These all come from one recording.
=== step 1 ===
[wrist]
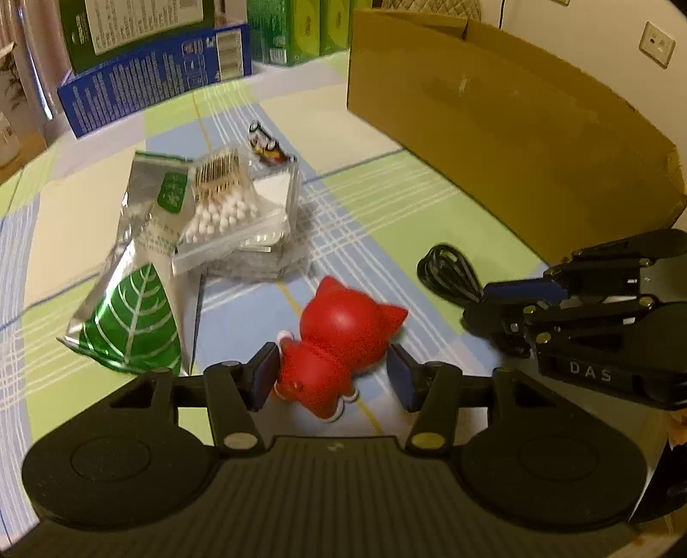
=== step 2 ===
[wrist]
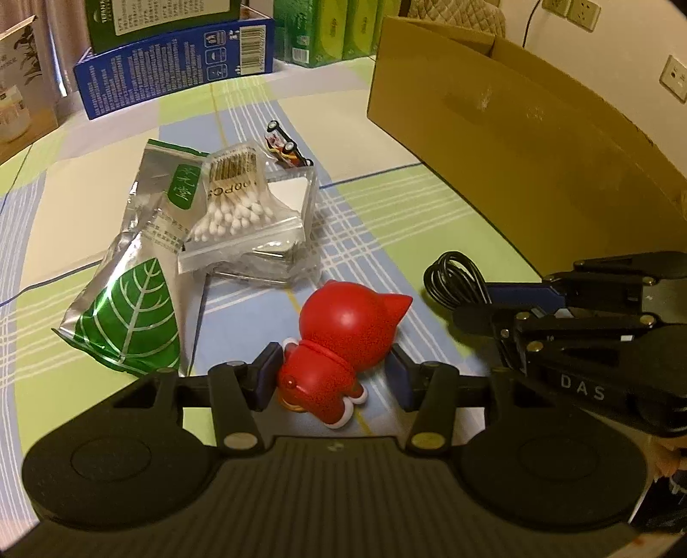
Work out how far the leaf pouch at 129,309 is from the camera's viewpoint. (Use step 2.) Looks like 14.6 centimeters.
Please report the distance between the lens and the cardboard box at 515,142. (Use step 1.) Somewhere near 20.0 centimeters.
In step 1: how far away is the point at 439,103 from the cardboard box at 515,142 Approximately 7.7 centimeters.
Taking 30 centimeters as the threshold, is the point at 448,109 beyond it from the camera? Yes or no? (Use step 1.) no
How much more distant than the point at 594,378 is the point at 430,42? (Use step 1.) Close to 11.6 centimeters.
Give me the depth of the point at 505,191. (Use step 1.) I'd estimate 23.3 centimeters.
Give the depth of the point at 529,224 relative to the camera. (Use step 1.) 22.7 centimeters from the camera.
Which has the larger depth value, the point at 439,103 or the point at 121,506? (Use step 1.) The point at 439,103, I'd say.
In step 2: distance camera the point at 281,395 13.1 centimeters from the camera.
